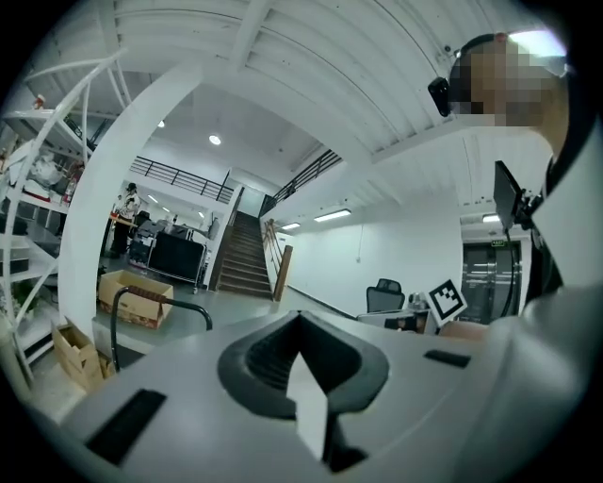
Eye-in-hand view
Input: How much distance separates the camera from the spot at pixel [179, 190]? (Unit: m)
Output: Roughly 5.02 m
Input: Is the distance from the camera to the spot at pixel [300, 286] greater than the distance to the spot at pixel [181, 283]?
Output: Yes
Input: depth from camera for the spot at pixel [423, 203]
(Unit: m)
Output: Roughly 2.03 m
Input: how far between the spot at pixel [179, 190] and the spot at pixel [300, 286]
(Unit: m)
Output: Roughly 6.58 m
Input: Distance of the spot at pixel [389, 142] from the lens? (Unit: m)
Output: Roughly 1.45 m
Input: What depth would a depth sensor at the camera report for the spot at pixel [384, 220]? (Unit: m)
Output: Roughly 2.67 m
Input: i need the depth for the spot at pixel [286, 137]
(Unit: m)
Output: Roughly 4.88 m
